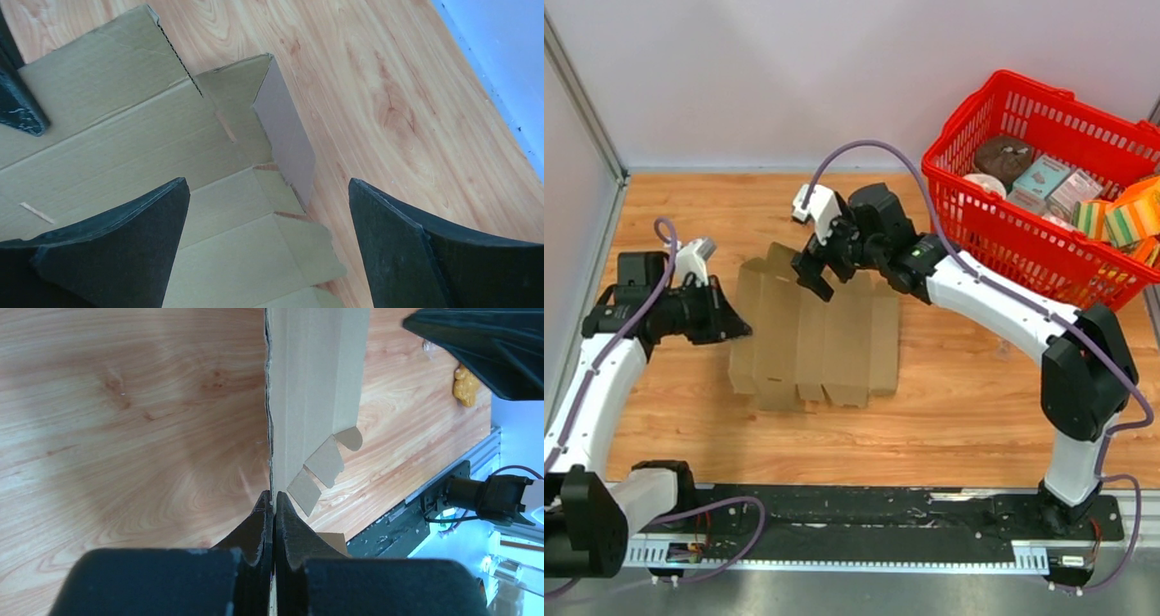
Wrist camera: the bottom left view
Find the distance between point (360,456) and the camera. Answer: 0.418m
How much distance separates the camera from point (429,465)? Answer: 0.546m
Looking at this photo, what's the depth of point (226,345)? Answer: 0.275m
